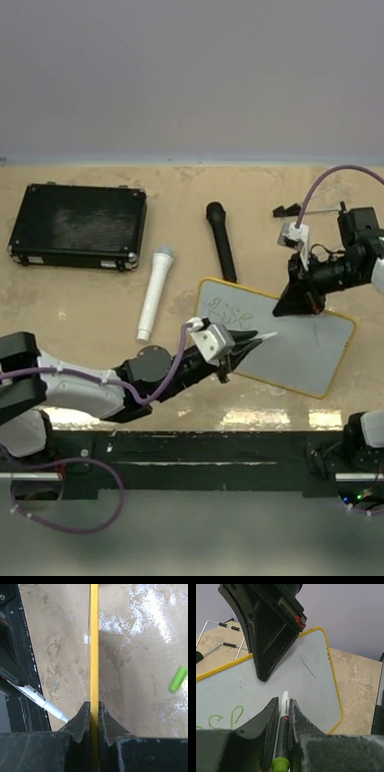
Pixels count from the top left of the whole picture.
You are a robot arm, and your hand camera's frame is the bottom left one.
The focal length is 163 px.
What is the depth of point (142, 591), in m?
0.293
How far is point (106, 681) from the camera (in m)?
0.311
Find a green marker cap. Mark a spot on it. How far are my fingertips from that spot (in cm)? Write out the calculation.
Where the fingertips would meet: at (94, 705), depth ≈ 14.9 cm
Green marker cap: at (177, 679), depth ≈ 25.6 cm
Forward = object depth - fingertip depth = 25.6 - 14.9 = 10.7 cm
Right of the fingertips ≈ 13.0 cm
Down from the fingertips ≈ -2.8 cm
Distance = sqrt(forward^2 + right^2 + down^2) = sqrt(10.7^2 + 13.0^2 + (-2.8)^2) = 17.1 cm
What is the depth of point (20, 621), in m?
0.412
